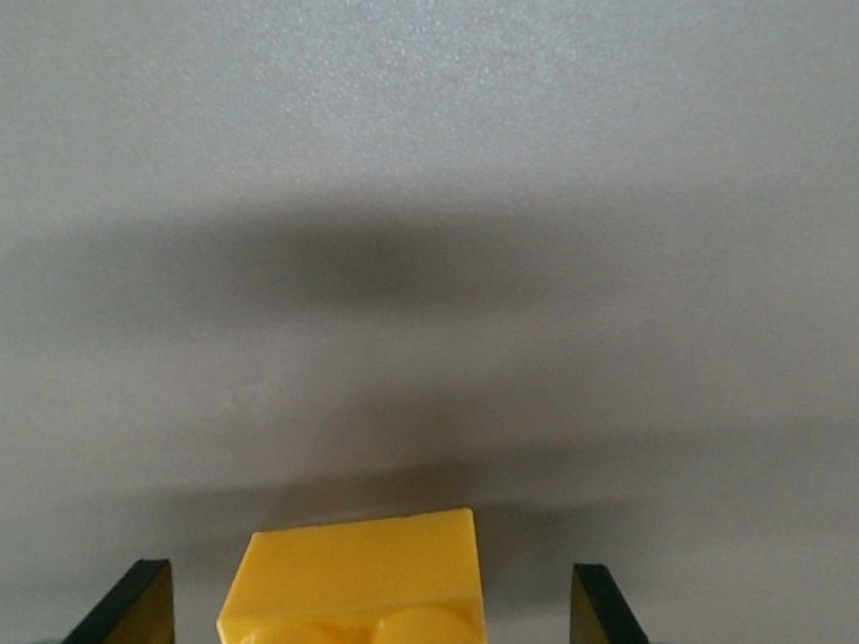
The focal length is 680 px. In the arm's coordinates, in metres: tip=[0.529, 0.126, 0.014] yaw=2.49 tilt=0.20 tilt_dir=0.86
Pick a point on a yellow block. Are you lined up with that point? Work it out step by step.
Yellow block: at (360, 627)
Going straight down, the gripper lands at: (375, 579)
Gap right in the image ~ -0.004 m
Gap up in the image ~ -0.005 m
Image right, in the arm's axes = (cos(yaw), sin(yaw)) = (cos(2.49), sin(2.49)) = (-0.795, 0.606)
Image up, in the arm's axes = (-sin(yaw), cos(yaw)) = (-0.606, -0.795)
Move = gap right * image right + gap up * image up = -0.004 * (-0.795, 0.606) + (-0.005) * (-0.606, -0.795) = (0.006, 0.002) m
Goal = tip + move = (0.529, 0.126) + (0.006, 0.002) = (0.535, 0.128) m
Distance to move = sqrt(0.006**2 + 0.002**2) = 0.006 m
Lined up (within 0.02 m)? 0.006 < 0.02, so yes
